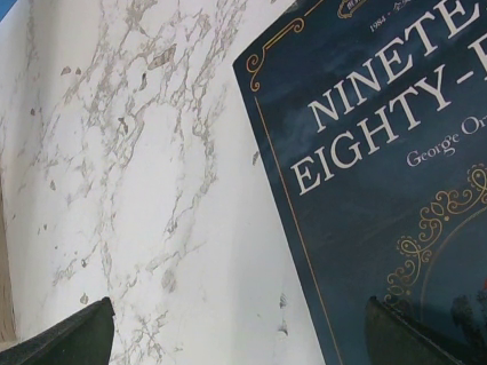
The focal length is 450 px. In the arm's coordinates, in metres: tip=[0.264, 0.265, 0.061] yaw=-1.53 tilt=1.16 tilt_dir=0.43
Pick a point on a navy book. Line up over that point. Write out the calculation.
Navy book: at (431, 112)
Going straight down, the gripper lands at: (302, 312)
Gap right in the picture: about 0.057 m
Gap up in the picture: about 0.064 m
Picture right, in the arm's axes = (cos(yaw), sin(yaw)) = (cos(-1.53), sin(-1.53)) = (0.041, -0.999)
Picture up, in the arm's axes = (-sin(yaw), cos(yaw)) = (0.999, 0.041)
Move = gap right * picture right + gap up * picture up = 0.057 * (0.041, -0.999) + 0.064 * (0.999, 0.041) = (0.066, -0.054) m
New position = tip + move = (0.264, 0.265) + (0.066, -0.054) = (0.330, 0.211) m
Length of the move = sqrt(0.066^2 + (-0.054)^2) = 0.085 m
Already lined up (within 0.02 m)? 0.085 >= 0.02, so no
